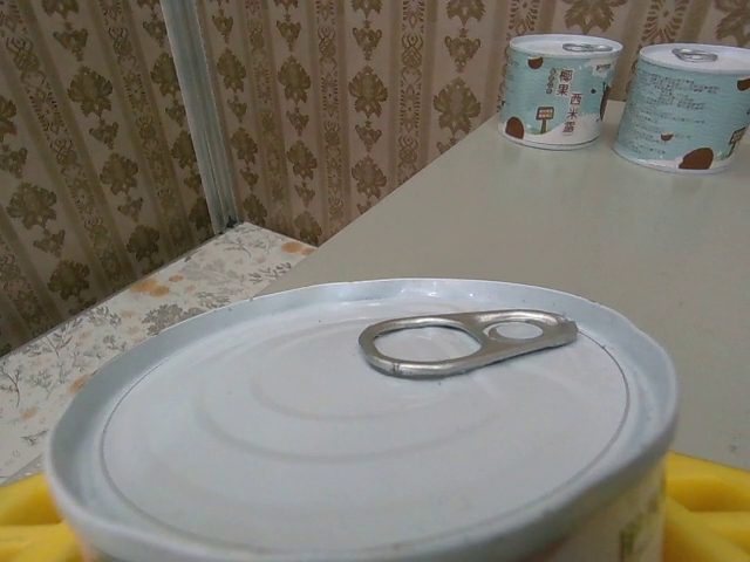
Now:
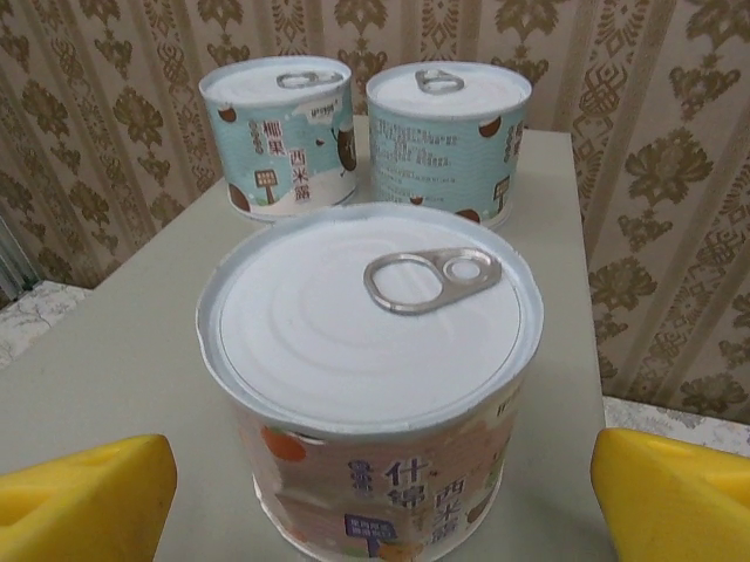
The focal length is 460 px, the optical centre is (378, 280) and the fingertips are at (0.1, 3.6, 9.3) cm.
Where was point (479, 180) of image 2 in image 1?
[724, 125]
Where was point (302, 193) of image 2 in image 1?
[569, 128]
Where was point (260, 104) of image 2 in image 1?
[564, 56]
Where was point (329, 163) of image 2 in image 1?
[593, 108]
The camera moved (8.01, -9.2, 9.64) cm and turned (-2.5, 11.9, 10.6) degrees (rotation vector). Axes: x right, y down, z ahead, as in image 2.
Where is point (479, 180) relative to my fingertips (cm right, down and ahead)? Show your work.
Match in image 1: (724, 125)
Lens distortion: small
With the camera's turn undone = (724, 125) rotated by (2.5, -11.9, -10.6) degrees = (567, 74)
Disparity in y = 74 - 180 = -106 px
Pixels from centre = 74 - 280 = -206 px
Depth = (focal length × move down - pixels from centre × move ahead) / disparity = (460 × (-9.2) - (-206) × 9.64) / (-106) = (-4232 - (-1985.84)) / (-106) = -2246.16 / (-106) = 21.2 cm
Right of the camera = (x - centre x) × depth / focal length = (479 - 378) × 21.2 / 460 = 4.7 cm
Down from the camera = (y - centre y) × depth / focal length = (180 - 280) × 21.2 / 460 = -4.6 cm
Offset = (right, down, depth) - fingertips = (4.7, -4.6, 21.2) - (0.1, 3.6, 9.3) = (4.6, -8.2, 11.9) cm
Between the fingers? no
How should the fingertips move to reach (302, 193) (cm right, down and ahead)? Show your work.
Match in image 1: (569, 128)
Lens distortion: small
With the camera's turn undone = (569, 128) rotated by (2.5, -11.9, -10.6) degrees = (436, 92)
Disparity in x = 436 - 302 = 134 px
Pixels from centre = 436 - 378 = 58 px
Depth = (focal length × move right - pixels from centre × move ahead) / disparity = (460 × 8.01 - 58 × 9.64) / 134 = (3684.6 - 559.12) / 134 = 3125.48 / 134 = 23.3 cm
Right of the camera = (x - centre x) × depth / focal length = (302 - 378) × 23.3 / 460 = -3.8 cm
Down from the camera = (y - centre y) × depth / focal length = (193 - 280) × 23.3 / 460 = -4.4 cm
Offset = (right, down, depth) - fingertips = (-3.8, -4.4, 23.3) - (0.1, 3.6, 9.3) = (-3.9, -8.0, 14.0) cm
Between the fingers? no
